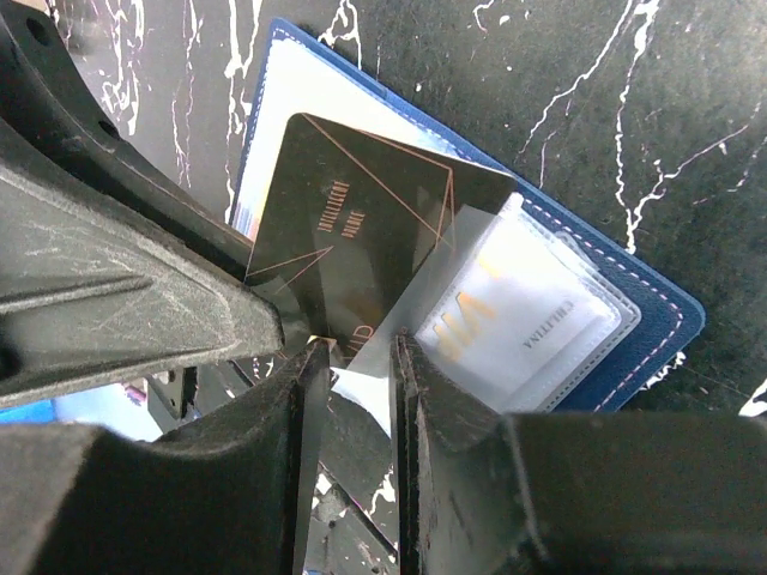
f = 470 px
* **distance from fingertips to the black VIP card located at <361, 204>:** 0.053 m
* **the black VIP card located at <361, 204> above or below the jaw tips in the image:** Above
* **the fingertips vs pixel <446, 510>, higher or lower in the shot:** Higher
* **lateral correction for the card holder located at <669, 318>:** Right
